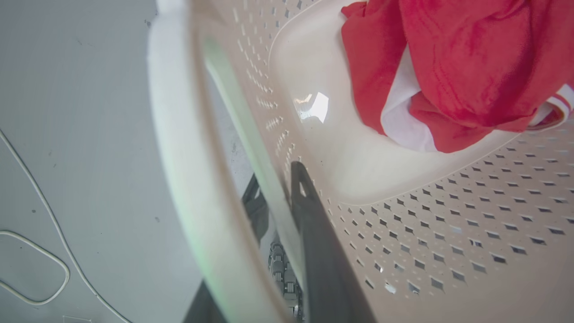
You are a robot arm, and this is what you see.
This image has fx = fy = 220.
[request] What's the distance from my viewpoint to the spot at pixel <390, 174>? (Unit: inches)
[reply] The spot at pixel <390, 174> is at a depth of 9.8 in.
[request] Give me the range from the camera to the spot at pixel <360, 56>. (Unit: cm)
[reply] The spot at pixel <360, 56> has a depth from the camera of 21.5 cm.
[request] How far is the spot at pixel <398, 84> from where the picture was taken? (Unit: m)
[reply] The distance between the lens and the spot at pixel <398, 84> is 0.200 m.
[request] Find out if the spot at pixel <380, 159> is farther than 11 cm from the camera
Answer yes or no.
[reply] Yes.
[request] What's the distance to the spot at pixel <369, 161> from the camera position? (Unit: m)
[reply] From where the picture was taken, the spot at pixel <369, 161> is about 0.249 m away.
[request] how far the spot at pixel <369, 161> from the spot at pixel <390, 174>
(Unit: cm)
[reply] The real-world distance between the spot at pixel <369, 161> and the spot at pixel <390, 174> is approximately 2.8 cm.
